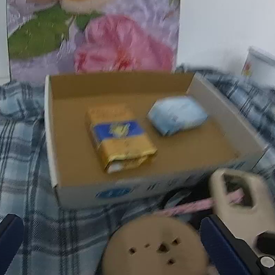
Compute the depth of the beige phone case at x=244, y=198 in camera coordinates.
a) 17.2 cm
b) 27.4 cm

a

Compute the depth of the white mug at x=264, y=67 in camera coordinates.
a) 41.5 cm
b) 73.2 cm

a

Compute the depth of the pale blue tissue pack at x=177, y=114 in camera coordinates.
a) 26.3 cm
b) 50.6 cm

a

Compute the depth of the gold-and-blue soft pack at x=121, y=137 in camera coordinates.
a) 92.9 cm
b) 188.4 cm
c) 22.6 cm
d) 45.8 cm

c

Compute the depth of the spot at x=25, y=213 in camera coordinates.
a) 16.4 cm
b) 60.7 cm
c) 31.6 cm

a

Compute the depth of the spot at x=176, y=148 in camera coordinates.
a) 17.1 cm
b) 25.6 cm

b

